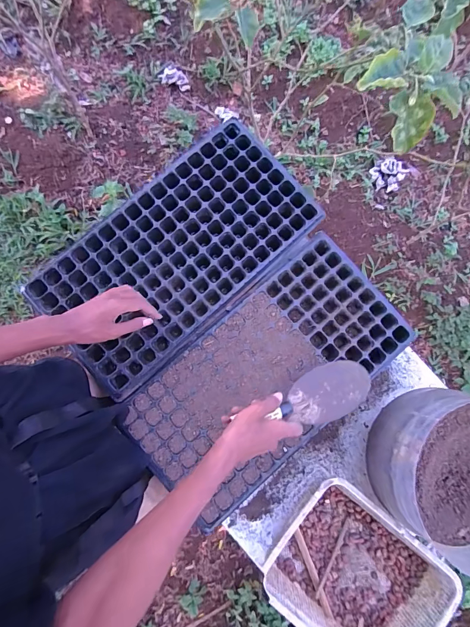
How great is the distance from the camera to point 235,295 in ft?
2.137

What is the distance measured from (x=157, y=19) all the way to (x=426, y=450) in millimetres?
2063

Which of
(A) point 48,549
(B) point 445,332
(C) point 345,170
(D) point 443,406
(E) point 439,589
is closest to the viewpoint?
(A) point 48,549

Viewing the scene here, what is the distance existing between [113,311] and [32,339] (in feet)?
0.382

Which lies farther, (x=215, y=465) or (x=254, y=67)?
(x=254, y=67)

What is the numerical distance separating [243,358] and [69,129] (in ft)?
4.460

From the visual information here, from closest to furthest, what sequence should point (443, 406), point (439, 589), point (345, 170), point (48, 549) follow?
point (48, 549), point (443, 406), point (439, 589), point (345, 170)

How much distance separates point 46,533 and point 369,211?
1.542 m

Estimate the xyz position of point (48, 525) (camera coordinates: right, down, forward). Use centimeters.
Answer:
(-21.1, 24.0, 39.0)

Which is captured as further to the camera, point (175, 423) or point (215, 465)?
point (175, 423)

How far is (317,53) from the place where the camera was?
5.259 feet

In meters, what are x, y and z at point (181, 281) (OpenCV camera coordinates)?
(-0.104, -0.061, 0.671)

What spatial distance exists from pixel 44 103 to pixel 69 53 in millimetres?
373

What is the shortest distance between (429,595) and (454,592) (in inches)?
2.09

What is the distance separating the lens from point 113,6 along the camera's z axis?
1695mm

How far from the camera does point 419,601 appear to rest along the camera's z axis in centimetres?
60.2

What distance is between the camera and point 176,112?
5.157 feet

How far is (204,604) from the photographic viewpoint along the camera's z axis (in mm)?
1210

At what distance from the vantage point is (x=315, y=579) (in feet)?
1.940

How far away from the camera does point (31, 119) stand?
1.462m

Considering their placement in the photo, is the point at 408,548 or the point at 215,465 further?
the point at 408,548

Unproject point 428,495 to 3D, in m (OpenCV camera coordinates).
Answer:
(0.309, 0.292, 0.550)

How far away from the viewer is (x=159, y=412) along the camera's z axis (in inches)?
24.07
